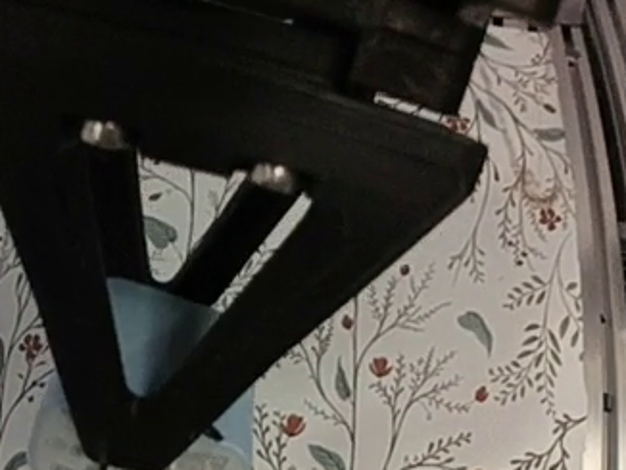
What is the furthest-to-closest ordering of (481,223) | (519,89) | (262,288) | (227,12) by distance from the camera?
(519,89)
(481,223)
(262,288)
(227,12)

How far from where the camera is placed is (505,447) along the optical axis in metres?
0.320

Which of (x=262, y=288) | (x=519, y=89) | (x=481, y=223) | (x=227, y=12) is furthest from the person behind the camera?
(x=519, y=89)

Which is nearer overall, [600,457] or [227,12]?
[227,12]

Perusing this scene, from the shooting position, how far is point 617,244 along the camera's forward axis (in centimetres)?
39.1

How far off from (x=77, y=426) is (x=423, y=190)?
7.1 centimetres

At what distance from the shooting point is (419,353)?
0.351 metres

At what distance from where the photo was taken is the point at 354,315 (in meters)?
0.365

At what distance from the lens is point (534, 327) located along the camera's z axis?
35.5 cm

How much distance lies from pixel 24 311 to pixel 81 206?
0.334 metres

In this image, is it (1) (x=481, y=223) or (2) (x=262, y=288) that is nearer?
(2) (x=262, y=288)

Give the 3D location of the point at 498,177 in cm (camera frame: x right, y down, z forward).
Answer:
(11.9, -3.8, 41.2)

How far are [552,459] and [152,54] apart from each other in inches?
12.41

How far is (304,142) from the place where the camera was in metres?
0.077

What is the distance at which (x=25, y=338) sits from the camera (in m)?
0.367

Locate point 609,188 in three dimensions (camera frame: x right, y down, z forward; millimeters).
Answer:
(202, -34, 416)

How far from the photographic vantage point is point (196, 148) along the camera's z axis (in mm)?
77

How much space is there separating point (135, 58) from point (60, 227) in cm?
2.6

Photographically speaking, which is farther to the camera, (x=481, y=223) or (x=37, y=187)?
(x=481, y=223)

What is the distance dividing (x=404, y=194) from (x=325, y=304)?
2.1cm

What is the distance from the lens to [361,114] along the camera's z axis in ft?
0.247

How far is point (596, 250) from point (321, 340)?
180 millimetres

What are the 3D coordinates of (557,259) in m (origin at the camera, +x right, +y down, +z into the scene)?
(0.148, 0.013, 0.378)
